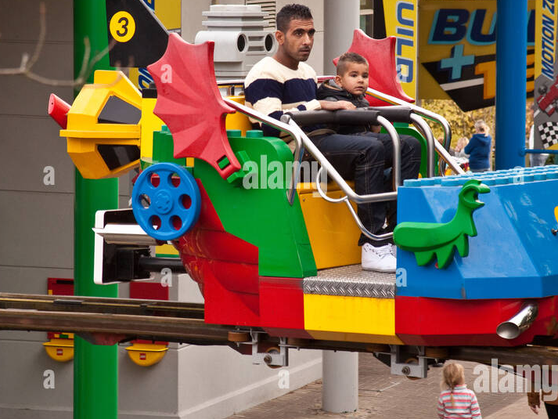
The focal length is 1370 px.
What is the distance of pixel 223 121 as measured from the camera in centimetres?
765

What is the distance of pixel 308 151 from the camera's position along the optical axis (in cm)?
779

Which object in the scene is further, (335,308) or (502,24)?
(502,24)

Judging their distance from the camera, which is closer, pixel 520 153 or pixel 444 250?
pixel 444 250

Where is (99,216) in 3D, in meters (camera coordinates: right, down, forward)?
(-1.13, 0.04, 8.64)

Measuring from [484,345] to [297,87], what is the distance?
2.05m

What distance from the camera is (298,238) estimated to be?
24.7 ft

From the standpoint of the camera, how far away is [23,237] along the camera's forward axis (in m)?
15.7

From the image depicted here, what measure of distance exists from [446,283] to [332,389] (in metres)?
9.29

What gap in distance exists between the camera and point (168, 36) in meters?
8.31

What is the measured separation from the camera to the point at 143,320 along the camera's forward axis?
27.6 ft

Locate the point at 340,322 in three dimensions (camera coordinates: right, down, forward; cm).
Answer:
(33, 61, 734)

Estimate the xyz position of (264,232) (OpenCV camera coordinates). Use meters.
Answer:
(-0.08, 0.13, 7.58)

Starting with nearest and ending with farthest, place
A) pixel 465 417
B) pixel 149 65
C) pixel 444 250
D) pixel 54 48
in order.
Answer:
pixel 444 250 < pixel 149 65 < pixel 465 417 < pixel 54 48

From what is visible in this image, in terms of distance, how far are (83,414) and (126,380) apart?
3.79 m

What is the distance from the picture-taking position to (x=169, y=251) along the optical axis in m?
10.1

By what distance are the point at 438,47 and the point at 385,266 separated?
13.3 m

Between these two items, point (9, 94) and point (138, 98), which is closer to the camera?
point (138, 98)

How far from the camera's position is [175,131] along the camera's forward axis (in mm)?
7707

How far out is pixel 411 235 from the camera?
275 inches

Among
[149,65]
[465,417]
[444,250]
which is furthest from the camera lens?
[465,417]

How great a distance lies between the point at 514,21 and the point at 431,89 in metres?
4.16

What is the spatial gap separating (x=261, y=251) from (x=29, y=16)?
8.43 meters
